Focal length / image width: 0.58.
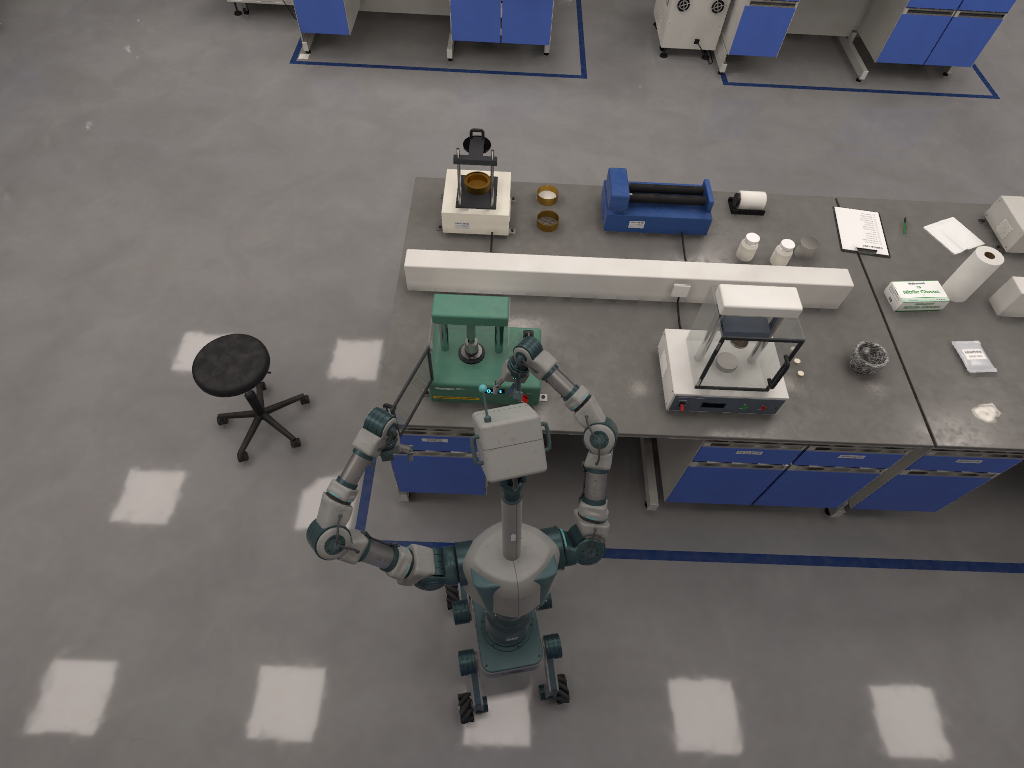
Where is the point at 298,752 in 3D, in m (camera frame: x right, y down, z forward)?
(-0.836, 1.444, 2.363)

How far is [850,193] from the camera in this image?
436.1 centimetres

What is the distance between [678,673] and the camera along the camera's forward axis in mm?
2571

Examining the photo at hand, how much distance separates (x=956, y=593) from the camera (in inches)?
110.37

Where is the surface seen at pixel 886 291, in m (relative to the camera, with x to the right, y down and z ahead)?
(1.646, -0.407, 2.652)

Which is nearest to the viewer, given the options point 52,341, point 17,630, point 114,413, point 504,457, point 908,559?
point 504,457

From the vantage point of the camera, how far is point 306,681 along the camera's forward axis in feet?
8.20

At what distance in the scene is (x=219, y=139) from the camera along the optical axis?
4.42m

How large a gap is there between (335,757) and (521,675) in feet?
2.58

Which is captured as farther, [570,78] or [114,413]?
[570,78]

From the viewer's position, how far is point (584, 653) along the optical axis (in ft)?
8.53

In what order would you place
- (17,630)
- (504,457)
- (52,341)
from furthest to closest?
(52,341) → (17,630) → (504,457)

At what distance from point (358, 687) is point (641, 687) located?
118.0 cm

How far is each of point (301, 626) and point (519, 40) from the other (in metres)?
4.59

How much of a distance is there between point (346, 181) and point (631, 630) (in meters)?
3.40

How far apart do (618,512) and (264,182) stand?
3.26 metres

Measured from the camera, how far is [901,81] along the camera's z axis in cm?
521.3

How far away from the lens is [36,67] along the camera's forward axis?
15.863 feet

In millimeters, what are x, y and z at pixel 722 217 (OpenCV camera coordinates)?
(1012, -801, 2901)

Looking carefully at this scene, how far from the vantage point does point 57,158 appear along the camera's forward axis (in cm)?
424.0

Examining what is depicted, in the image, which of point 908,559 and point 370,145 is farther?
point 370,145

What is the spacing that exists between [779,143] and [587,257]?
3.07 meters

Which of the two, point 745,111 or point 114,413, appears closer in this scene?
point 114,413
